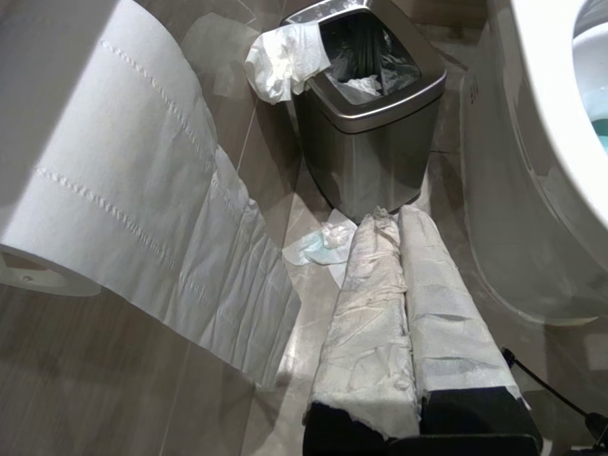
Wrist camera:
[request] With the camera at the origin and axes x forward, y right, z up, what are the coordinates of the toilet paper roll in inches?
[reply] (5.7, -3.6, 1.0)
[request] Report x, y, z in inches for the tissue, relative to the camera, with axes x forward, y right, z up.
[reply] (22.6, -3.2, 10.1)
